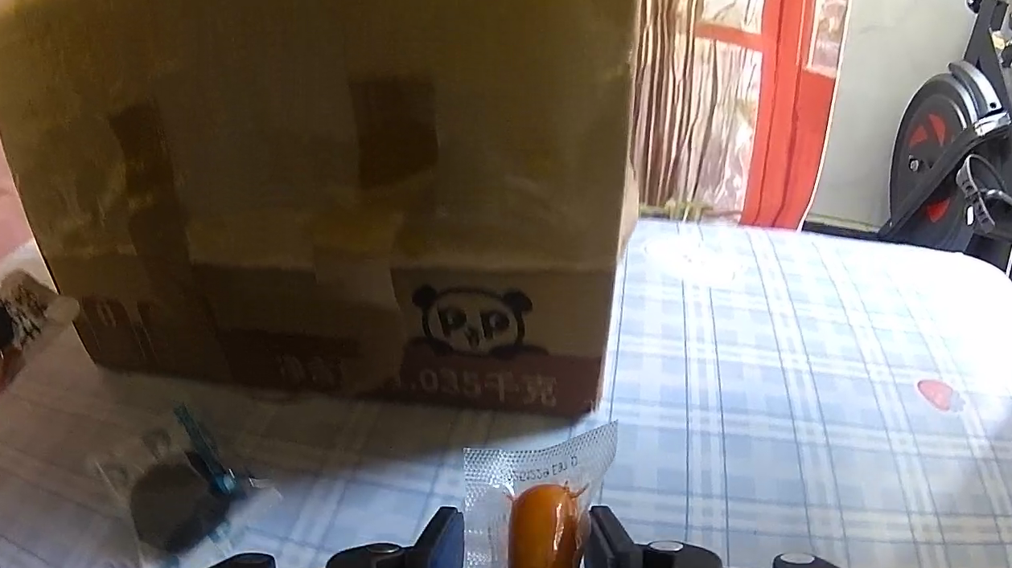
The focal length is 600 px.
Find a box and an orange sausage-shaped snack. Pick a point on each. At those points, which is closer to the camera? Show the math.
Box: at (313, 141), depth ≈ 19.2 cm
Orange sausage-shaped snack: at (545, 548), depth ≈ 12.2 cm
Depths: 12.2 < 19.2
Answer: orange sausage-shaped snack
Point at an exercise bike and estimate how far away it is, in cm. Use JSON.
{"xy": [965, 102], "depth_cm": 88.2}
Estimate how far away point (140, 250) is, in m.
0.232
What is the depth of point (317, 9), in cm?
16.0
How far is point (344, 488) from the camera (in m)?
0.242
